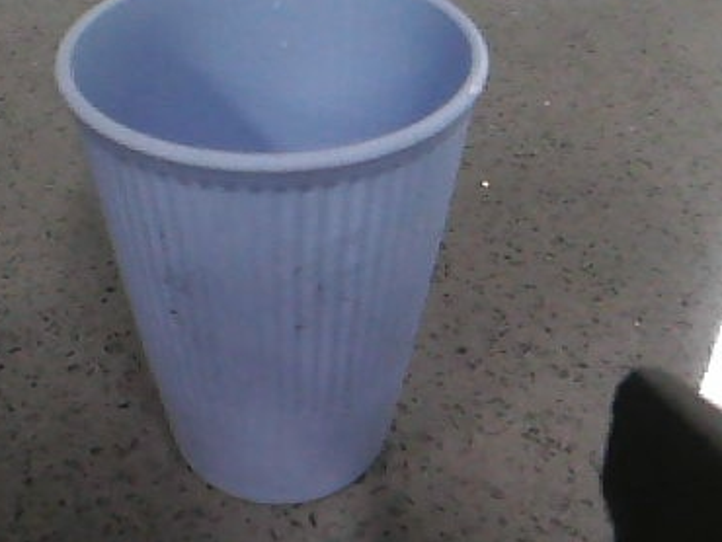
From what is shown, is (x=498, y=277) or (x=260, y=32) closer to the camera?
(x=260, y=32)

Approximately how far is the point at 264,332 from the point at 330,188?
0.037 m

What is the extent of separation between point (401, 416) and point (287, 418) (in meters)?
0.057

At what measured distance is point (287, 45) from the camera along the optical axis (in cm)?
21.5

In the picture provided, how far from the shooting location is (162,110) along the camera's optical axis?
0.666 ft

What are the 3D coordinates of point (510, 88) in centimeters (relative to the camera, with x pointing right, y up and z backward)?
(6.0, 7.3, -38.7)

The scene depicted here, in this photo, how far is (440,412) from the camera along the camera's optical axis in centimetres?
25.6

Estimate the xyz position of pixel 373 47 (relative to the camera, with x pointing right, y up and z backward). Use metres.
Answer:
(0.003, 0.049, -0.207)

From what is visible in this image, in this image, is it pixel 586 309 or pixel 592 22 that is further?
pixel 592 22

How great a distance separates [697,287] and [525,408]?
0.255ft

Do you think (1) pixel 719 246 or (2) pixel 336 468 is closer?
(2) pixel 336 468

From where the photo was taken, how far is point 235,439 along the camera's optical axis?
0.694 feet

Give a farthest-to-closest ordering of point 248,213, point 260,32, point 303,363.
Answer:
point 260,32, point 303,363, point 248,213

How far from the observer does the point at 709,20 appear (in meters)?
0.433

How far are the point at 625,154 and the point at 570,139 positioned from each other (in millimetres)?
20

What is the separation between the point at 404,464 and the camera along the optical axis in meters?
0.242

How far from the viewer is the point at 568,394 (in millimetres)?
264

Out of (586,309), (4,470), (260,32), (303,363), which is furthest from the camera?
(586,309)

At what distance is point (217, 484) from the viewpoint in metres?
0.231

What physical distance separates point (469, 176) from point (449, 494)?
13.4cm

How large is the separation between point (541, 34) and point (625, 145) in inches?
3.38

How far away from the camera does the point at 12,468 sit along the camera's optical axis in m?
0.235

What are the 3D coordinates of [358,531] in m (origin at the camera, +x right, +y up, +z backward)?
(-0.001, -0.059, -0.227)
